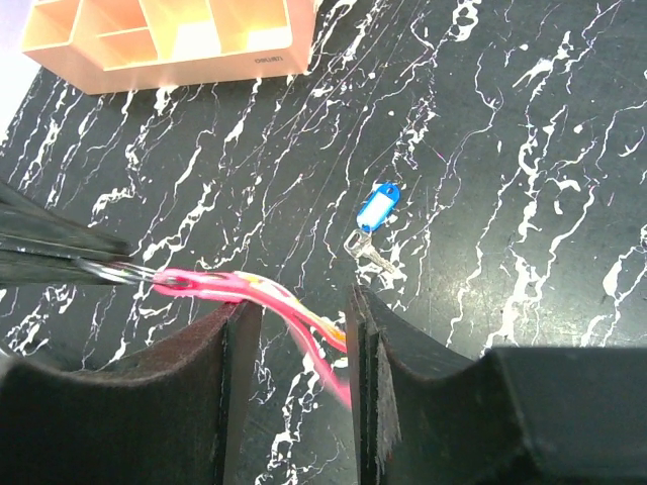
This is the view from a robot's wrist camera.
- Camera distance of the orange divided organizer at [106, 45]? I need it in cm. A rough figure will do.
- Looks like 46cm.
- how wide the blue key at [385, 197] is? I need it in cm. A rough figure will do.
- Just about 2cm.
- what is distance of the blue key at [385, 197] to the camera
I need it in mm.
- Close to 354mm.
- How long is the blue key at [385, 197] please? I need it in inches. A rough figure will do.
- I'd say 2in.
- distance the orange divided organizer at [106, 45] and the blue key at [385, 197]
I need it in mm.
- About 374mm.
